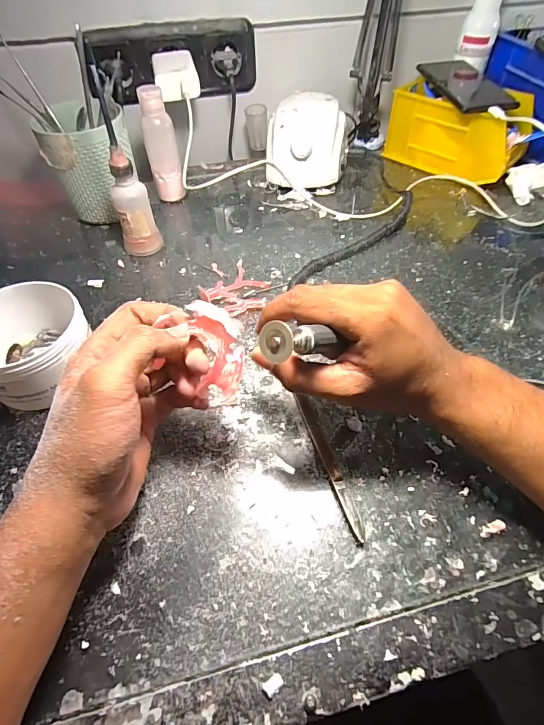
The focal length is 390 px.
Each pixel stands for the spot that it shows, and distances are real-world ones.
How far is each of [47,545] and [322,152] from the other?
1.673 feet

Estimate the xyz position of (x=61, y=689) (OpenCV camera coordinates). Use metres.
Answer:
(-0.115, 0.178, 0.213)

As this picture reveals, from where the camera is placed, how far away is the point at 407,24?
0.559 metres

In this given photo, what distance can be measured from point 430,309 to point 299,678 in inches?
12.70

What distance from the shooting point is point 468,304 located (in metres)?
0.396

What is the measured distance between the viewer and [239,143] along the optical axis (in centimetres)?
60.9

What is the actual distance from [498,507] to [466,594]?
64mm

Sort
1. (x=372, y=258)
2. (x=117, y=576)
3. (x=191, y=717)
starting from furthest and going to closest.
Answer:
1. (x=372, y=258)
2. (x=117, y=576)
3. (x=191, y=717)

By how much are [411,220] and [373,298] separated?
0.320m

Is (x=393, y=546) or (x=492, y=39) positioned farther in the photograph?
(x=492, y=39)

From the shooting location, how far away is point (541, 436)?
0.228 meters

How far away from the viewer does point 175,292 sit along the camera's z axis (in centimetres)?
41.0

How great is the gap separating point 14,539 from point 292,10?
0.648m

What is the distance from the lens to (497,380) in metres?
0.249

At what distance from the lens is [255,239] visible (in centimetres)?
46.8

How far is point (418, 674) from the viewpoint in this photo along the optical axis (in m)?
0.217

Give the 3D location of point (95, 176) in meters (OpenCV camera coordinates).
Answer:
(-0.199, -0.209, 0.439)

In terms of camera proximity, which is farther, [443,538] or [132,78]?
[132,78]

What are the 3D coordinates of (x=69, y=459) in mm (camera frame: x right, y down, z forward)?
(-98, 47, 189)

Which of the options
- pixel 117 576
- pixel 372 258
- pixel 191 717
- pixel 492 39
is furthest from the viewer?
pixel 492 39

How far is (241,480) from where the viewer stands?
285 millimetres

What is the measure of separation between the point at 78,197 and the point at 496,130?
0.507 metres

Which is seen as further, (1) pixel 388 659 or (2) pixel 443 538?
(2) pixel 443 538
